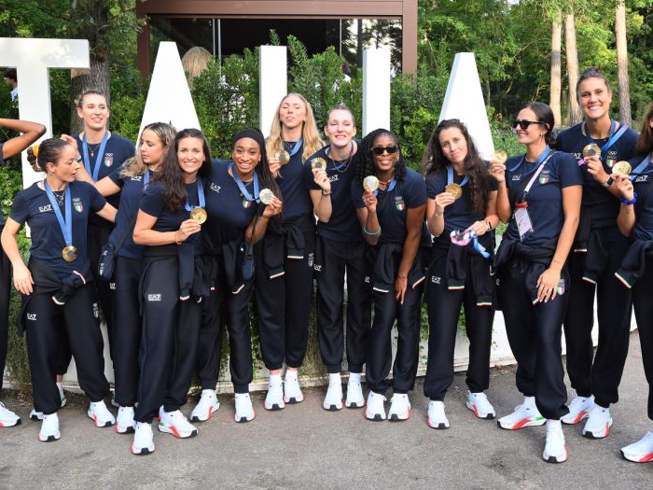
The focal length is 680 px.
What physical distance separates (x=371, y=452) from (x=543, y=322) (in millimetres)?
1348

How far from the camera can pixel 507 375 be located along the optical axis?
571cm

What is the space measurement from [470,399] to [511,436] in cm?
47

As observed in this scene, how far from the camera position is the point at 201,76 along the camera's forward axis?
8901mm

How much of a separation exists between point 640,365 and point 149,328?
4.28 m

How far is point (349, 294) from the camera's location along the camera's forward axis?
4930 millimetres

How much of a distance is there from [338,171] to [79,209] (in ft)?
5.70

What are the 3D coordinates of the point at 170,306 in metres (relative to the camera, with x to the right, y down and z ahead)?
(-0.97, 0.38, 4.21)

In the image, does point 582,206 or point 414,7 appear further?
point 414,7

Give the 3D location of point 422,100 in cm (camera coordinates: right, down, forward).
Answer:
(126, -191, 896)

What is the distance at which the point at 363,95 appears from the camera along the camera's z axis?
26.0 ft

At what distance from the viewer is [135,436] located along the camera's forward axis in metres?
4.27

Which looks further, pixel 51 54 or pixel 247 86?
pixel 247 86

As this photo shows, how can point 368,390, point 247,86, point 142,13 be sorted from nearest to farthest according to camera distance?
point 368,390
point 247,86
point 142,13

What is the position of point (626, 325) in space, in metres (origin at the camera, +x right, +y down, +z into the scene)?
(1.91, 0.51, 4.36)

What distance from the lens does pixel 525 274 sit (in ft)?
14.1

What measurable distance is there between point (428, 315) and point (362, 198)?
970mm

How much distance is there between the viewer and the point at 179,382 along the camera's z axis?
4491 millimetres

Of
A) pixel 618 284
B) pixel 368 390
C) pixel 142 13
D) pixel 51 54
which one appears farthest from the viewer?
pixel 142 13

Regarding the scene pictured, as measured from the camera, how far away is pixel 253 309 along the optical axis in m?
5.22

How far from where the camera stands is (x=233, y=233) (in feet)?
14.8

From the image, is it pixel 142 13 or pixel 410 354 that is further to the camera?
pixel 142 13

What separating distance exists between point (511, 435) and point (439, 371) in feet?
2.03
